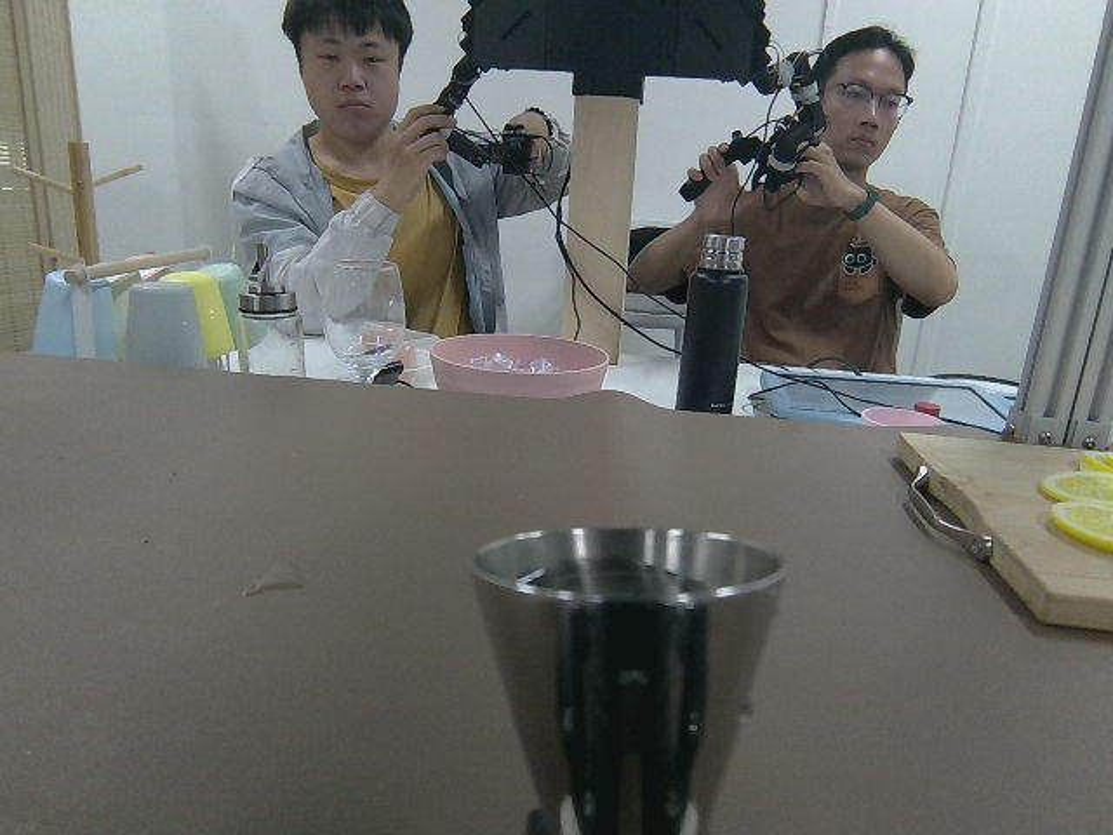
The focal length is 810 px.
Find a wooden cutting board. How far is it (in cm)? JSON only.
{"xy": [986, 479], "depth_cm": 50.2}
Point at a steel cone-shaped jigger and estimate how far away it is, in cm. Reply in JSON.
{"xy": [628, 634], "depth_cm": 13.2}
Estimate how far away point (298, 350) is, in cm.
77.1
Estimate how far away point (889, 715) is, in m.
0.300
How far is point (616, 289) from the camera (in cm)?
124.2
